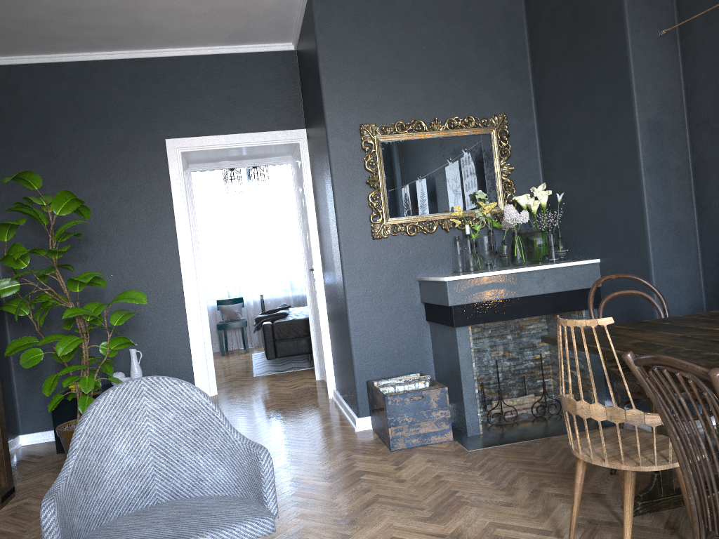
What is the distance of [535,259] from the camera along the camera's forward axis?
4.12 metres

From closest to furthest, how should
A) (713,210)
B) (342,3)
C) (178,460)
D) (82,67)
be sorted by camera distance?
(178,460) < (713,210) < (342,3) < (82,67)

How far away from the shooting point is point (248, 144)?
5133 millimetres

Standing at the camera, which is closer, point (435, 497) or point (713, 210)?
point (435, 497)

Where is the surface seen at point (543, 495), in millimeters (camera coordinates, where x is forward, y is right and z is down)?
(2742, 809, 954)

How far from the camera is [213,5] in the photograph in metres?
4.32

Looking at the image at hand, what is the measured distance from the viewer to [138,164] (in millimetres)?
5002

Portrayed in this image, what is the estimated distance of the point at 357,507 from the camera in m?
2.85

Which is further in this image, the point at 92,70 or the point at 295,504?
the point at 92,70

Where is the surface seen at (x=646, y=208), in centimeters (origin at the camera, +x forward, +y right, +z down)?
(333, 153, -38)

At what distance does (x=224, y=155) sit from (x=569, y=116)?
3104mm

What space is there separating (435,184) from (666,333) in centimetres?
221

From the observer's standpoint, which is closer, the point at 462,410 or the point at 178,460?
the point at 178,460

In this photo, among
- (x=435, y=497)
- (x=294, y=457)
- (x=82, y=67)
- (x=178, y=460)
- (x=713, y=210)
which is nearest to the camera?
(x=178, y=460)

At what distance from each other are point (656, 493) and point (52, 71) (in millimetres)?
4987

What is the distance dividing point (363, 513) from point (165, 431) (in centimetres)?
111

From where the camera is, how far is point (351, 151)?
4.16 metres

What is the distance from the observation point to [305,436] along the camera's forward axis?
13.7 ft

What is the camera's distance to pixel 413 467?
3301 millimetres

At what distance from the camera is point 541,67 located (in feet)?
13.9

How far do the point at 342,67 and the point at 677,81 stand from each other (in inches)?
79.3

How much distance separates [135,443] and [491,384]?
281 cm

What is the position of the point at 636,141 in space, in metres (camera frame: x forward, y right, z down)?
(3.34, 1.48, -0.74)
